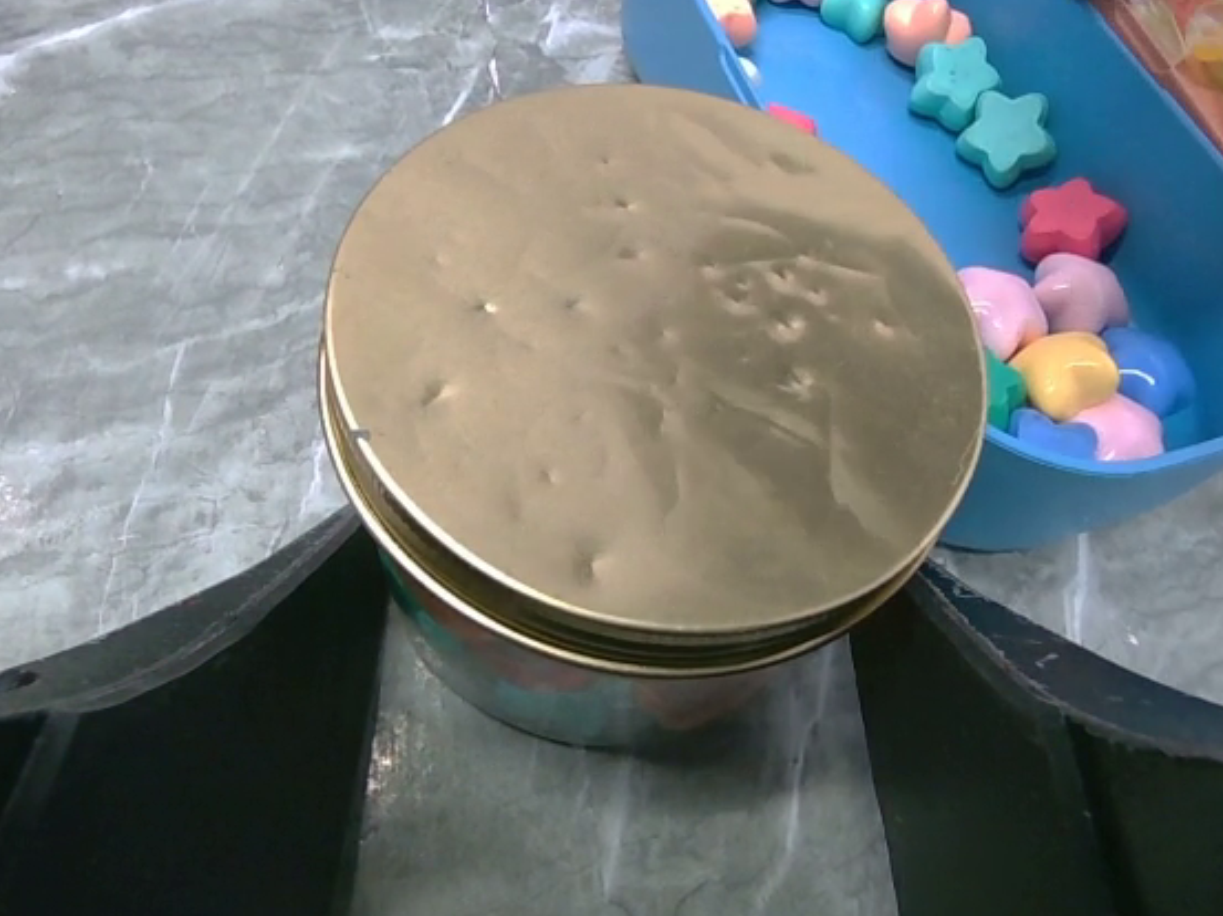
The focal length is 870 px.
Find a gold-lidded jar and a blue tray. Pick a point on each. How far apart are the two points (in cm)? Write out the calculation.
Gold-lidded jar: at (651, 361), depth ≈ 10.1 cm
Blue tray: at (1217, 275), depth ≈ 18.6 cm
Difference in the image plane ≈ 12.5 cm
Depth difference = 18.6 − 10.1 = 8.5 cm
Straight-line distance = √(difference in the image plane² + depth difference²) = √(12.5² + 8.5²) = 15.1 cm
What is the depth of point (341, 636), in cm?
11.4
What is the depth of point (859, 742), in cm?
15.1
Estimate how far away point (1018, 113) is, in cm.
21.6
